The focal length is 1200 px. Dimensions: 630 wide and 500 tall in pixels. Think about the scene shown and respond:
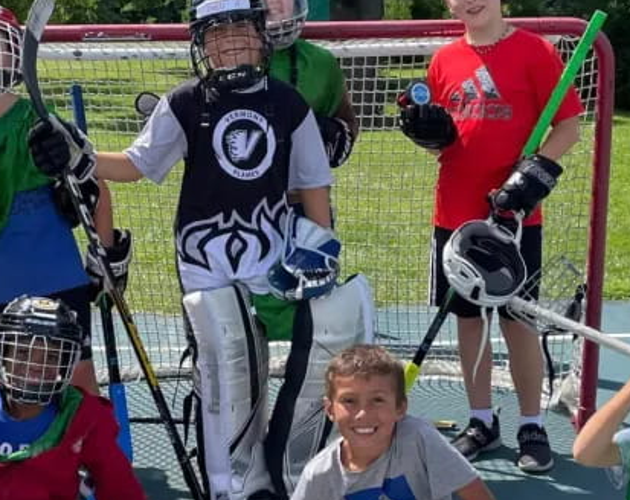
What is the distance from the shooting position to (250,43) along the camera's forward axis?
3.67 meters

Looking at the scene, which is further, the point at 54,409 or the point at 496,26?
the point at 496,26

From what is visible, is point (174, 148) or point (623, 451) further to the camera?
point (174, 148)

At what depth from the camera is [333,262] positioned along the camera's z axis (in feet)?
12.5

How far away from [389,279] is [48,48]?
2370 mm

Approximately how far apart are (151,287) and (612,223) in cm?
446

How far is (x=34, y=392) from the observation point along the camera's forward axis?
128 inches

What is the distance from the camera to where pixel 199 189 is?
3.76 meters

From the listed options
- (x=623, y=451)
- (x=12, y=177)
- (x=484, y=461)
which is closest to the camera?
(x=623, y=451)

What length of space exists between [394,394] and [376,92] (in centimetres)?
252

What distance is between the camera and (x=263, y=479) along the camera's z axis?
3.96 meters

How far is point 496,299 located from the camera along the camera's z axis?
11.4ft

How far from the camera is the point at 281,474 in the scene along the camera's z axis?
394 cm

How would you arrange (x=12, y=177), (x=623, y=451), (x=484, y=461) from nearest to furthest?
(x=623, y=451) < (x=12, y=177) < (x=484, y=461)

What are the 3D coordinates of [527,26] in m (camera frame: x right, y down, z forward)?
(0.79, -0.83, 4.46)

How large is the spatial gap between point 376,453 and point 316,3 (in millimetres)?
2746

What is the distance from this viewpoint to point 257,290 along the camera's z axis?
12.5 feet

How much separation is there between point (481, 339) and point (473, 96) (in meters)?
0.87

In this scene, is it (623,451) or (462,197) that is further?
(462,197)

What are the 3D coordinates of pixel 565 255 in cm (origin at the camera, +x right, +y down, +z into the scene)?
(106, 2, 507)

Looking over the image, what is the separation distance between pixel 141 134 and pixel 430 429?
134 cm

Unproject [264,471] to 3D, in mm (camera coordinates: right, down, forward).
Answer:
(-167, 738, 3971)

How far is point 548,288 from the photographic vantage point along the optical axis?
16.9 feet
